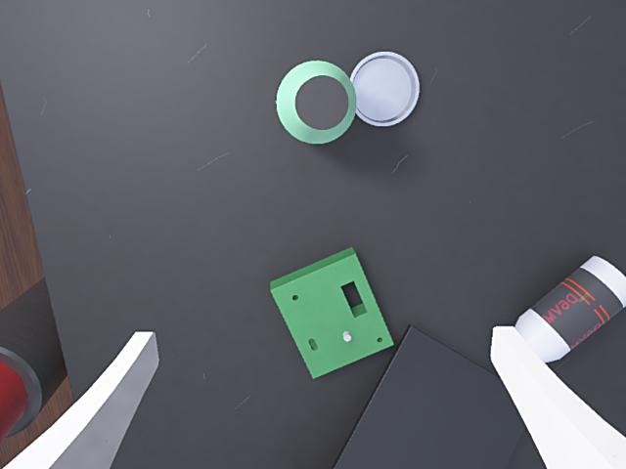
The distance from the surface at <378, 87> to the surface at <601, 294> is 25 centimetres.
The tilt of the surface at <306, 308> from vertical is 90 degrees.
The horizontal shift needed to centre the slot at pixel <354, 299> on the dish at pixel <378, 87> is 17 centimetres.
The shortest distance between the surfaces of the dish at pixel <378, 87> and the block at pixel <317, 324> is 10 centimetres.
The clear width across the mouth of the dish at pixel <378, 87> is 5 centimetres.
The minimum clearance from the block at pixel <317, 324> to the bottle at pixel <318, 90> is 10 centimetres.
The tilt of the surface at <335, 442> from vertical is 90 degrees.
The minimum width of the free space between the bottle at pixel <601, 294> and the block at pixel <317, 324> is 9 centimetres.
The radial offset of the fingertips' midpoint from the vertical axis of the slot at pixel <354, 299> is 12 centimetres.
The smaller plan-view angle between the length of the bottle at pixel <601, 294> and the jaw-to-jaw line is 41 degrees.
